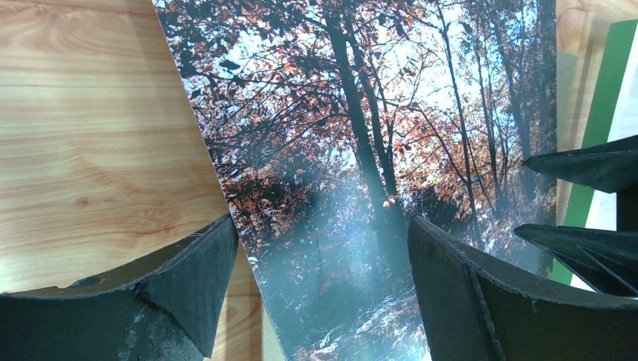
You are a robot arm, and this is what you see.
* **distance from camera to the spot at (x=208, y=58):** 127 mm
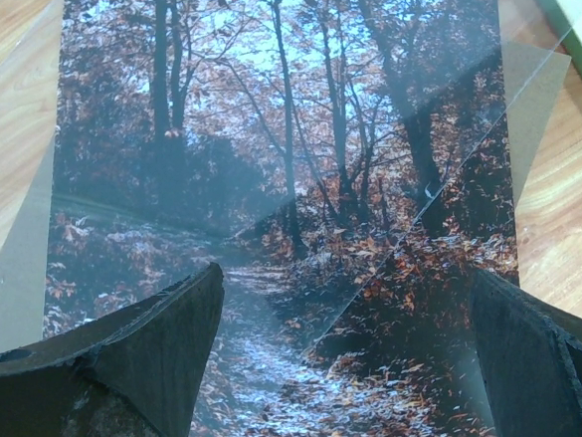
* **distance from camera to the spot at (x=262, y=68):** 286 mm
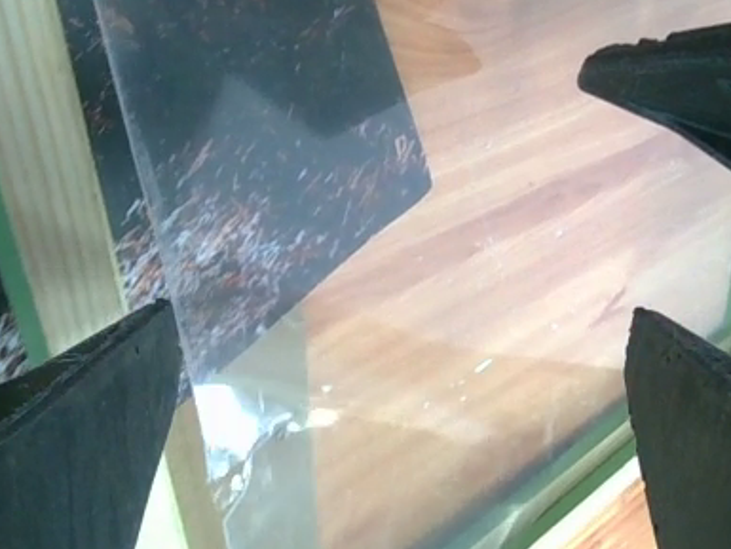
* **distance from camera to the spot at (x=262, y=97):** 187 mm
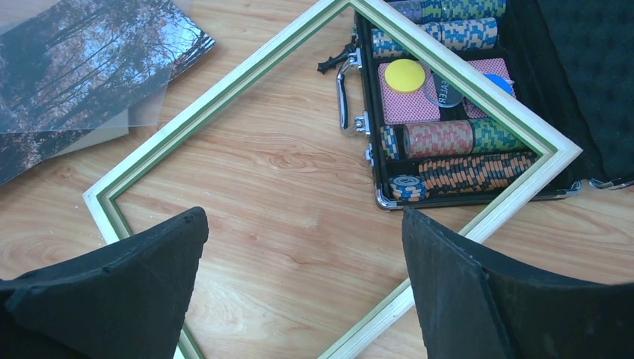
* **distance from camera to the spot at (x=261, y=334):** 330 mm
